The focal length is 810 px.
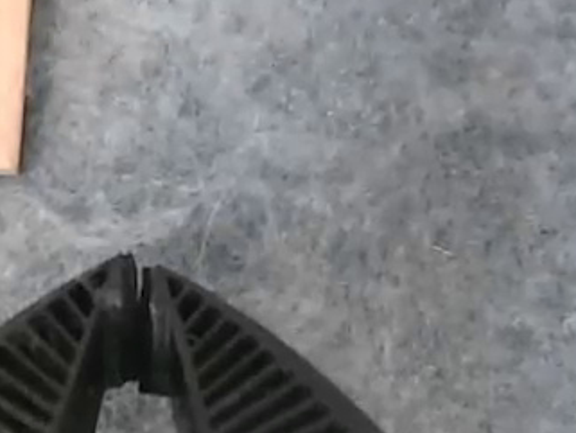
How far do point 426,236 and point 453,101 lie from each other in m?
0.026

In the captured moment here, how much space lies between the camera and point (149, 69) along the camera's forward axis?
142mm

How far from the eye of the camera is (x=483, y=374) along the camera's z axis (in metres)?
0.158

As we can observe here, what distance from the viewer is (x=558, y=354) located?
163mm

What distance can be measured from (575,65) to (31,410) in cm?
12.4

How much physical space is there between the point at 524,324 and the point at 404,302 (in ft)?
0.078

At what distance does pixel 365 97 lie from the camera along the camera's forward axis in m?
0.154

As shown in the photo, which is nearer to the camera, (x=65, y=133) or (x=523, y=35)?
(x=65, y=133)

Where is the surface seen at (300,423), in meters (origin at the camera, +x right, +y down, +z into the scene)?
(0.001, 0.024, 0.097)

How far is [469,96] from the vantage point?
161 mm

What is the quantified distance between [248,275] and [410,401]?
0.037 meters

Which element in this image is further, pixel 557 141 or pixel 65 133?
pixel 557 141

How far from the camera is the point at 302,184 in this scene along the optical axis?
15.0 centimetres

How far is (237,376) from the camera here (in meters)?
0.105

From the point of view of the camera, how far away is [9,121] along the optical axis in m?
0.131

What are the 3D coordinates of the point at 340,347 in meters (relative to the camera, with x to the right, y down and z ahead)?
(0.009, 0.023, 0.150)

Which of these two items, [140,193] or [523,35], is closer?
[140,193]

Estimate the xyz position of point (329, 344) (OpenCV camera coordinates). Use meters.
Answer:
(0.007, 0.022, 0.150)

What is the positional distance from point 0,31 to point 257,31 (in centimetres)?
4.6

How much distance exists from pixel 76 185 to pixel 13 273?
1.8 centimetres

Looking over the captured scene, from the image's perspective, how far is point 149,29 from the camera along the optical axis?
5.62 inches
